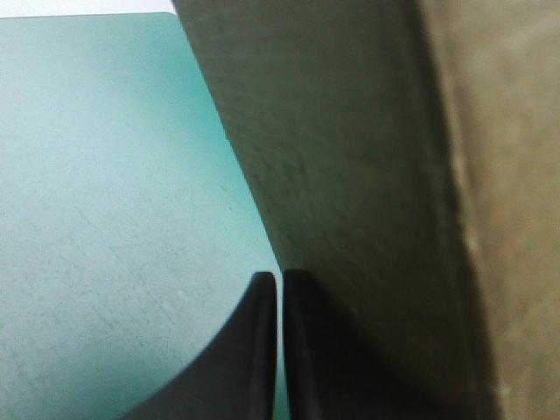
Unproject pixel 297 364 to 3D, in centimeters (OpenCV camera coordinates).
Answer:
(0.4, 3.1, 7.8)

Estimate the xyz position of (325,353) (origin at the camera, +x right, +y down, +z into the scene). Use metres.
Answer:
(0.009, 0.029, 0.076)

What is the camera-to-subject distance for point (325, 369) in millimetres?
71

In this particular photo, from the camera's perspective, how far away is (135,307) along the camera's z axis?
37.5cm

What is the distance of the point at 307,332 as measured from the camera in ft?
0.274

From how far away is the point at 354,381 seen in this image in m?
0.067

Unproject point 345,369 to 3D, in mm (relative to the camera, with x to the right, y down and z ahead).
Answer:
(11, 30, 71)

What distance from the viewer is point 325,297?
3.98 inches

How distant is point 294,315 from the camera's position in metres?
0.092

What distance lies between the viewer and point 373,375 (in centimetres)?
6.9

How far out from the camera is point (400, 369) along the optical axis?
7.7 cm

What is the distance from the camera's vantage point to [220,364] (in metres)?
0.073
